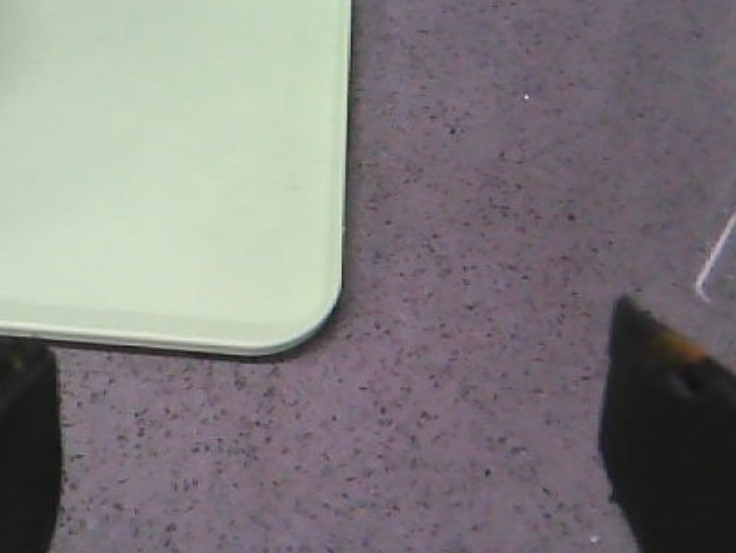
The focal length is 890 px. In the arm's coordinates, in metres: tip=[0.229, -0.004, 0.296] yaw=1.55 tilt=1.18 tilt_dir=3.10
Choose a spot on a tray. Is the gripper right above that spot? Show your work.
Tray: at (8, 126)
Spot straight below the gripper: below the image
Error right in the image ≈ -0.132 m
Error up in the image ≈ 0.239 m
Image right, in the arm's axes = (cos(yaw), sin(yaw)) = (cos(1.55), sin(1.55)) = (0.021, 1.000)
Image up, in the arm's axes = (-sin(yaw), cos(yaw)) = (-1.000, 0.021)
Move = error right × image right + error up × image up = -0.132 × (0.021, 1.000) + 0.239 × (-1.000, 0.021) = (-0.242, -0.127) m
Target = tip + move = (0.229, -0.004) + (-0.242, -0.127) = (-0.013, -0.131) m
Length of the move = √((-0.242)² + (-0.127)²) = 0.273 m
Lined up (within 0.02 m)? 0.273 ≥ 0.02, so no
